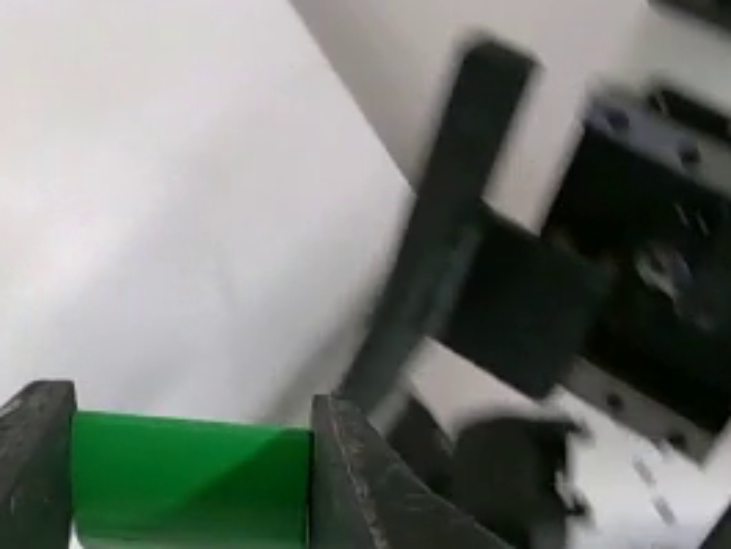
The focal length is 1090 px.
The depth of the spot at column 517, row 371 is 332 mm.
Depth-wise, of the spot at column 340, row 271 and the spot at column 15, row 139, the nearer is the spot at column 15, row 139.
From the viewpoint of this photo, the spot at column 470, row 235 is 306 mm away.
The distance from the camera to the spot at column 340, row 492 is 107 mm.
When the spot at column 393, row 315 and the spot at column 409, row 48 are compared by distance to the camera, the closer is the spot at column 393, row 315.
